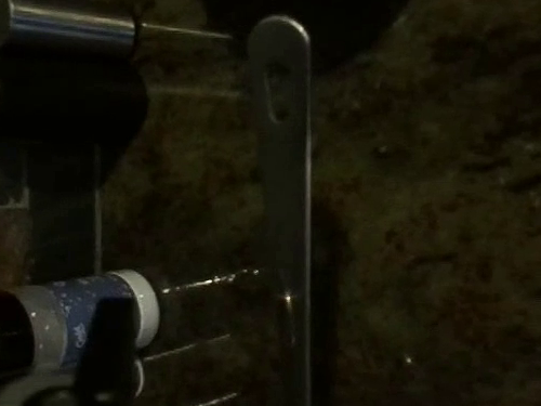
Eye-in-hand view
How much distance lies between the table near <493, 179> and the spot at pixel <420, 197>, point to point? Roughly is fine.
It's about 31 millimeters.

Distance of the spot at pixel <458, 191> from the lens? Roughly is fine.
325 millimeters.

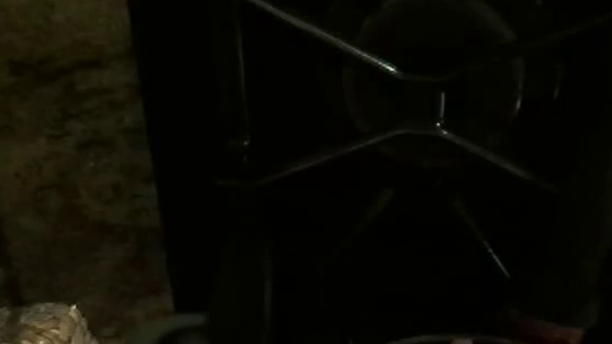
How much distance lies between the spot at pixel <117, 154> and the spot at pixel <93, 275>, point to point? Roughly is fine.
It's about 105 millimeters.

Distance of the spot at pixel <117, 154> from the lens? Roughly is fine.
509 millimeters.

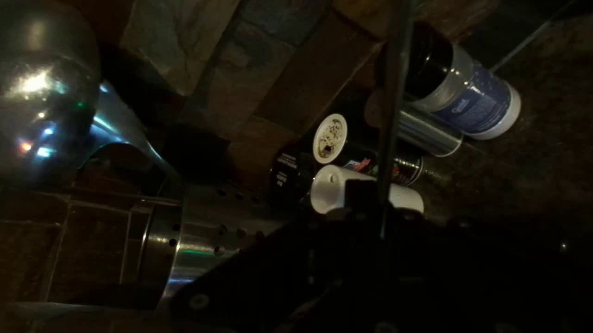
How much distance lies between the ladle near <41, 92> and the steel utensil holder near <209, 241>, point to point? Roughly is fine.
It's about 130 millimeters.

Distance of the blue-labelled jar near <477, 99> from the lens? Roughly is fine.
216 millimeters.

